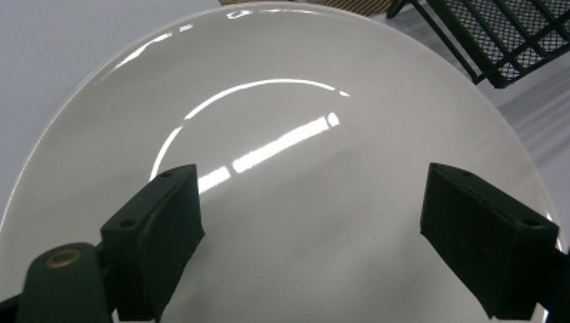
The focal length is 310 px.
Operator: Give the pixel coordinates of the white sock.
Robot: I can't answer that: there isn't a white sock in the photo.
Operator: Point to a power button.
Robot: The camera can't see the power button from here.
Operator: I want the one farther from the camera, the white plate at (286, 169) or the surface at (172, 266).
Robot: The white plate at (286, 169).
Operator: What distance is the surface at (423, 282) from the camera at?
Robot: 133 mm from the camera.
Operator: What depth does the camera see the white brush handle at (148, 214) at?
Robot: I can't see the white brush handle here.
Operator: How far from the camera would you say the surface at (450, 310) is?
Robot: Estimated at 129 mm.
